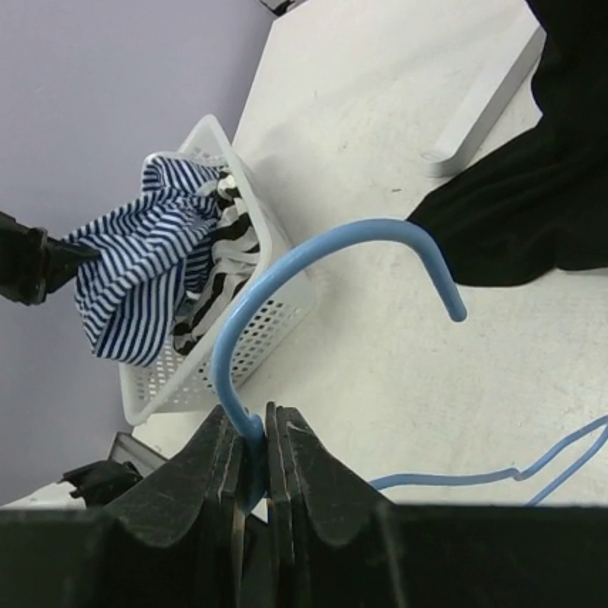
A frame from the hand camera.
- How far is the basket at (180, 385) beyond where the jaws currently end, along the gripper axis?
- Approximately 244 millimeters.
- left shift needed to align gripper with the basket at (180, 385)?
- Yes.
